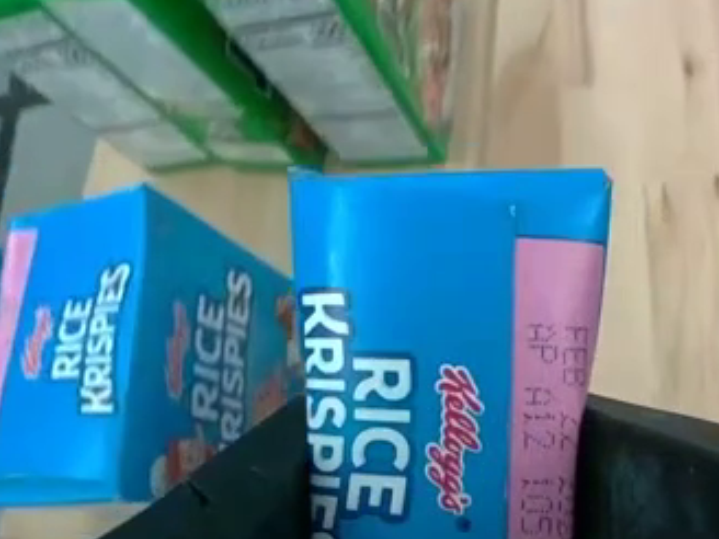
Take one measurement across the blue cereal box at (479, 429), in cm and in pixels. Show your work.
Real span ≈ 3.3 cm
Opposite edges: (307, 429), (577, 429)
Span in the image = 577 − 307 = 270 px
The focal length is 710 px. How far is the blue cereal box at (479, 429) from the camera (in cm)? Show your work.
Depth = focal length × real span / span in the image = 710 × 3.3 / 270 = 8.7 cm
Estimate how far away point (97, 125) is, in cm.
29.2
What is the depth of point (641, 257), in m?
0.387
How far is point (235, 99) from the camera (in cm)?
24.8
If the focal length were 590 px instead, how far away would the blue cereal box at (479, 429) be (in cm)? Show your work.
Depth = focal length × real span / span in the image = 590 × 3.3 / 270 = 7.2 cm
